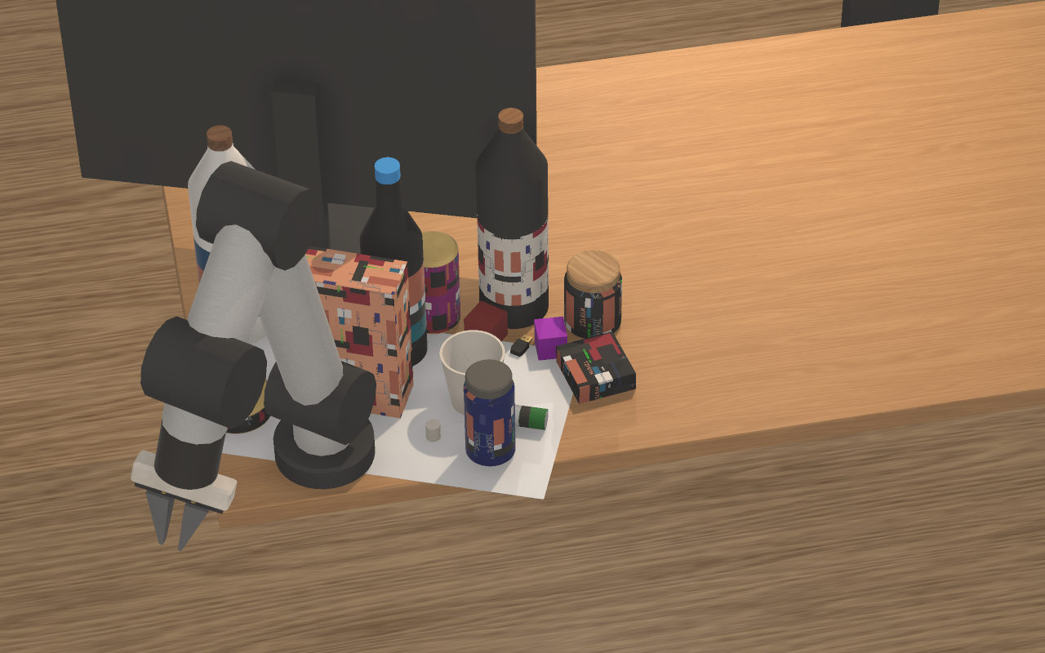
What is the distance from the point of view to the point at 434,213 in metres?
3.859

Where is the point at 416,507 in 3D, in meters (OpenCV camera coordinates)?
(-0.165, 0.283, 4.755)

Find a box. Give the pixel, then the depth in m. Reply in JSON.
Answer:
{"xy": [595, 367], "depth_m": 3.731}

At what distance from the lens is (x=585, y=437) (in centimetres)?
368.5

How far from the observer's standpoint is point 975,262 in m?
3.905

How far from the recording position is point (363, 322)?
11.850 ft

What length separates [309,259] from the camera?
361.2cm

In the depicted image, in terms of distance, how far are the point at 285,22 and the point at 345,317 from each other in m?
0.374

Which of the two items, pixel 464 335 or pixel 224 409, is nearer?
pixel 224 409

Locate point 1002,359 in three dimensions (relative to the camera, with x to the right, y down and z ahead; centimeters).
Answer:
(59.7, 4.1, 377.5)

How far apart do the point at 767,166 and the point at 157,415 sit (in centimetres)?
130.7

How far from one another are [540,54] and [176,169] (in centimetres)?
178.5

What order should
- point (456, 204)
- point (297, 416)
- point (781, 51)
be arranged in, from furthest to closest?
point (781, 51), point (456, 204), point (297, 416)

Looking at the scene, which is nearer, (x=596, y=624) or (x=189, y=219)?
(x=189, y=219)

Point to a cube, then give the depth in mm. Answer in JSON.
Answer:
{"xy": [487, 320], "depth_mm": 3778}

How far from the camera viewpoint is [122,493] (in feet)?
15.694

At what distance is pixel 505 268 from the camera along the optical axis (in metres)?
3.754

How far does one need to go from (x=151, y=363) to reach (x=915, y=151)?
4.231 ft

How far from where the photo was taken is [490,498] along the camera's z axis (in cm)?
476.7
